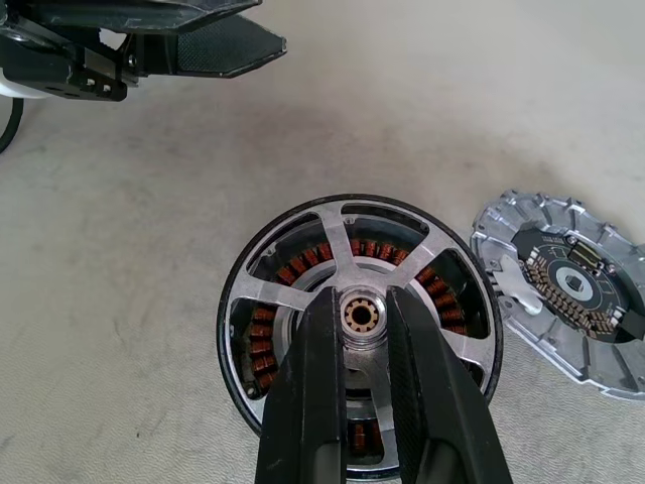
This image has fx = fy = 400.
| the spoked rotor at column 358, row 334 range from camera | 101 mm |
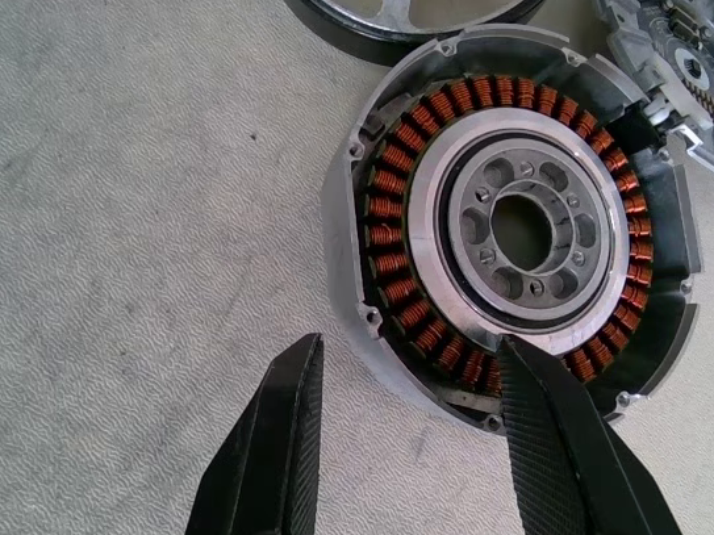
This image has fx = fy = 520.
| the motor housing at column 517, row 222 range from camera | 136 mm |
